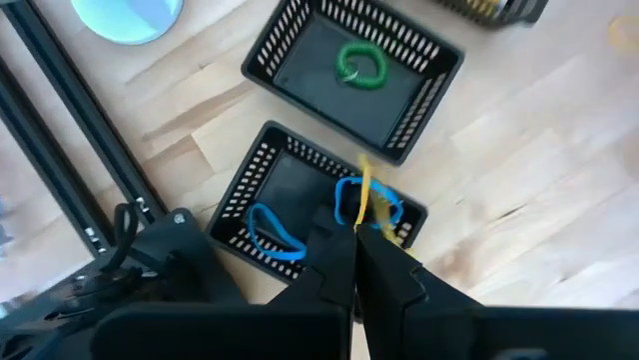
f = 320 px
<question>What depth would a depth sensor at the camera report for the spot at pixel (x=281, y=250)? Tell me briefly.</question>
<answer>The camera is 31.0 cm from the spot at pixel (x=281, y=250).</answer>
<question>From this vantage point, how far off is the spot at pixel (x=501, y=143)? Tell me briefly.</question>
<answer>It's roughly 32.6 cm from the lens.</answer>
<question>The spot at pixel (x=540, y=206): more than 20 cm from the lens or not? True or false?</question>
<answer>True</answer>
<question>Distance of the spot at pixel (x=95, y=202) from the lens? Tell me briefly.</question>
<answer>Approximately 30.9 cm.</answer>
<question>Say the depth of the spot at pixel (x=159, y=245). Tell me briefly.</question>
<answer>I'd say 29.4 cm.</answer>
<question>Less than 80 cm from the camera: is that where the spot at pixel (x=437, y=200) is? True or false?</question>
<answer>True</answer>
